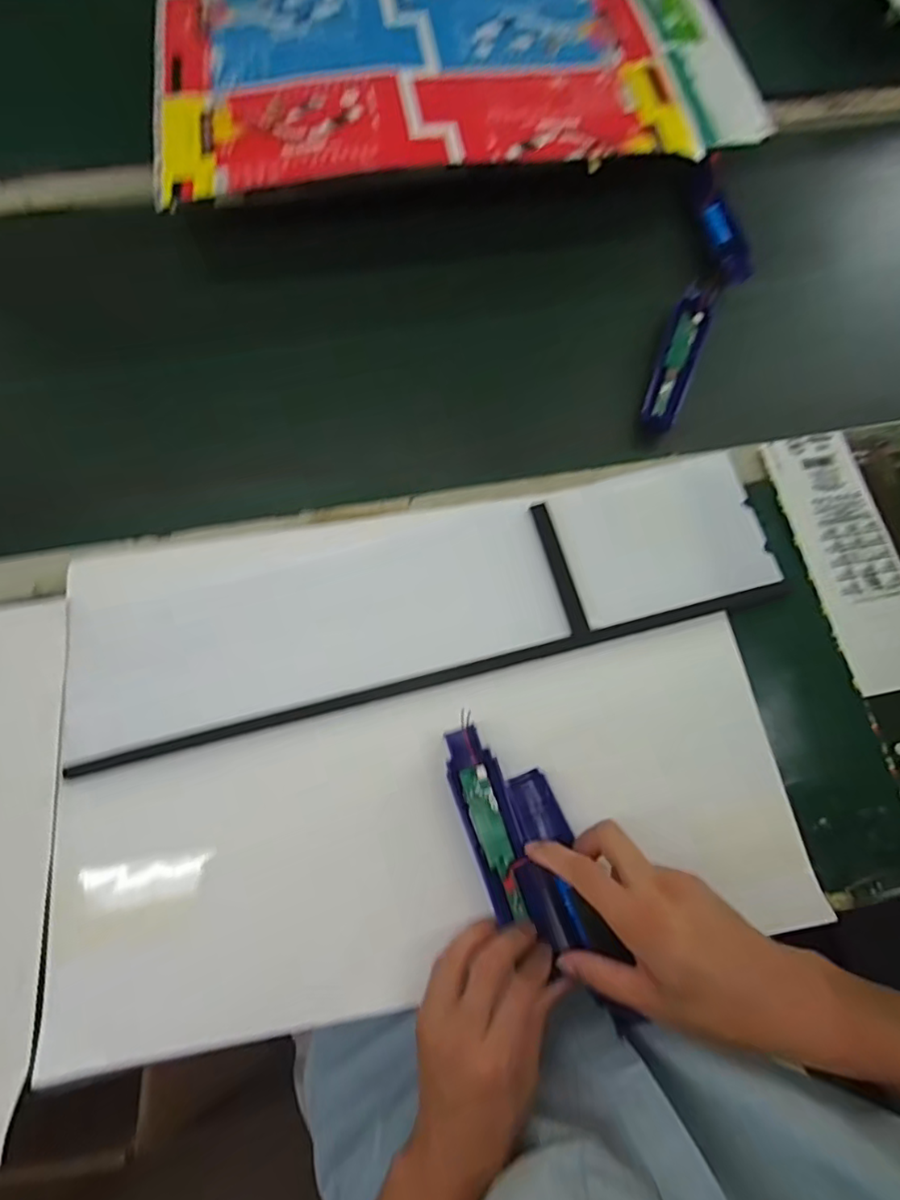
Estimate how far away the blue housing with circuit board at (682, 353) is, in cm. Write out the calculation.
Endpoints: (701, 289), (648, 437)
True span ≈ 15.5 cm
Span in the image = √((701 − 648)² + (437 − 289)²) = 157 px
Focal length ≈ 570 px
Depth = focal length × true span / span in the image = 570 × 15.5 / 157 = 56.3 cm
